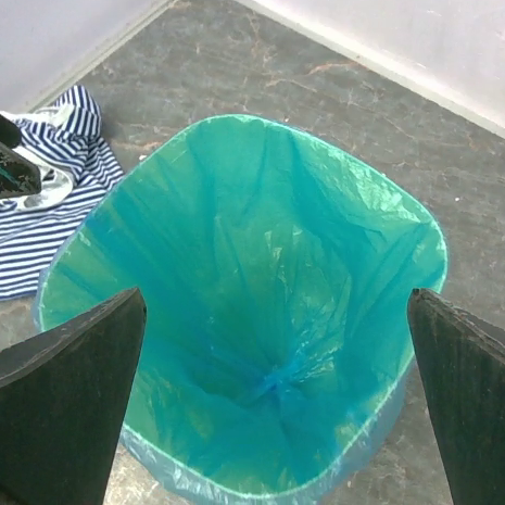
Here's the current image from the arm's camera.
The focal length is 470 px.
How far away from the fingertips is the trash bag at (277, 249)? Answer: 29.1 centimeters.
